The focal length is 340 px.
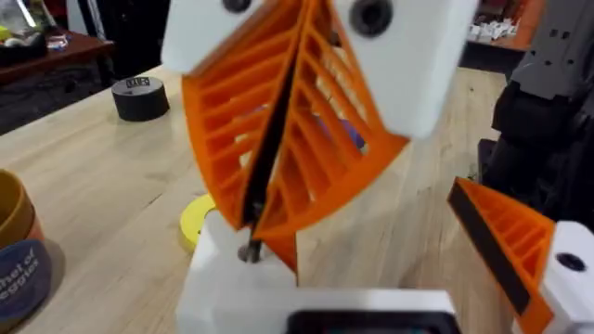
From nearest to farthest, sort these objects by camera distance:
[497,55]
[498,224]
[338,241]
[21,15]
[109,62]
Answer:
[498,224] < [338,241] < [21,15] < [497,55] < [109,62]

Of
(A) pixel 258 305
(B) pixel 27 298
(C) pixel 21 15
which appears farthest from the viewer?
(C) pixel 21 15

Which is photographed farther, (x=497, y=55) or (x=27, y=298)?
(x=497, y=55)

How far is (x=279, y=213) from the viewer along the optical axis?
0.449ft

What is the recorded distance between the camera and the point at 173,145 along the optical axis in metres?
0.53

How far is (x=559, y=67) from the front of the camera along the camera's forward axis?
13.03 inches

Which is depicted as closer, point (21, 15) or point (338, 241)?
point (338, 241)

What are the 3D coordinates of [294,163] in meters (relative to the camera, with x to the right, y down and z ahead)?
(0.000, -0.003, 0.130)

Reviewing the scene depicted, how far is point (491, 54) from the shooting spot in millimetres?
1607

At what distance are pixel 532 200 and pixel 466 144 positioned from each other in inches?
6.65

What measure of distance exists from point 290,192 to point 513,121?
356mm

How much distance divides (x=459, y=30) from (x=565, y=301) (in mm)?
108

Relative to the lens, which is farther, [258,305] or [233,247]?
[233,247]

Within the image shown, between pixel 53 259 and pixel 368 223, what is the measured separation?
1.127 feet

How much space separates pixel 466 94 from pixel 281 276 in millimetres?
741

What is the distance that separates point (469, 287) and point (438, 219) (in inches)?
3.78

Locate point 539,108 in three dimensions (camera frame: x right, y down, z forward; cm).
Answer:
(25.9, -6.6, 35.6)

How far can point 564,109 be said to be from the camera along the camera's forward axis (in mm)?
345

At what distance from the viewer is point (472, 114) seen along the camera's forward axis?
65.4 centimetres

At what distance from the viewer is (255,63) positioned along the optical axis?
12.7cm

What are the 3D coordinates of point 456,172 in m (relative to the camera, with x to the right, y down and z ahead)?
(0.237, 0.002, 0.496)

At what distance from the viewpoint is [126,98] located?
568 mm

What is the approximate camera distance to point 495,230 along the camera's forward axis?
0.620 feet
